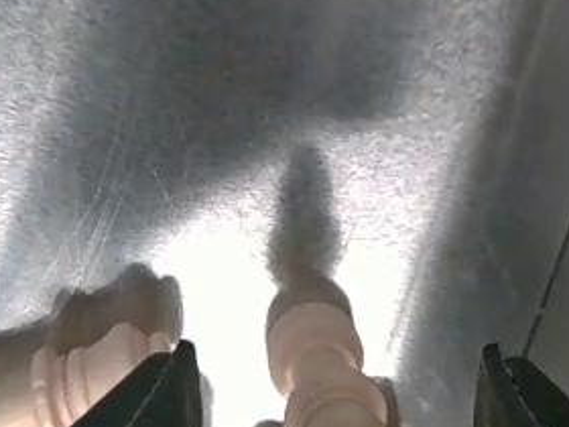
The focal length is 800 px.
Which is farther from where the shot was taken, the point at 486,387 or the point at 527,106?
the point at 527,106

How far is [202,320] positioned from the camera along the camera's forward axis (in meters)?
0.136

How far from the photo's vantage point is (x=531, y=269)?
14.2 cm

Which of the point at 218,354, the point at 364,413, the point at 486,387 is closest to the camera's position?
the point at 486,387

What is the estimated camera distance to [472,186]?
0.137m

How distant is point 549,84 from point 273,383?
7.0cm

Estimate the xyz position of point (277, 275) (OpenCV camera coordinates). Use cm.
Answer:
(-0.1, 1.0, 13.6)

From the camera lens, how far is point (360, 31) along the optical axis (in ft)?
0.417

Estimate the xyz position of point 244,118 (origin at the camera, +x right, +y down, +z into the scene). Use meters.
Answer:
(-0.006, -0.015, 0.129)

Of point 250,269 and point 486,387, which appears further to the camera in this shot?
point 250,269

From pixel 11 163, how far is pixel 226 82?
35 mm

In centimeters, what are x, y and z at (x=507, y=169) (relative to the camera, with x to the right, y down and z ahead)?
(3.9, -0.8, 13.7)

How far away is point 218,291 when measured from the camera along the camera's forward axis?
0.135 meters

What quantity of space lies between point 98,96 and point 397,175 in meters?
0.050

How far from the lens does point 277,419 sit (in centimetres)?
14.3

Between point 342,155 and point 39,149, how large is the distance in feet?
0.157

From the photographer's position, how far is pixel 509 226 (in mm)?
139

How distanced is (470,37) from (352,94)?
0.073ft

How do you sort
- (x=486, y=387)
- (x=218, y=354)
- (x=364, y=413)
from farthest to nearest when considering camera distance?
(x=218, y=354) > (x=364, y=413) > (x=486, y=387)

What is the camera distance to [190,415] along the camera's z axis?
86 mm

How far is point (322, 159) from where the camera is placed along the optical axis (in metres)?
0.132
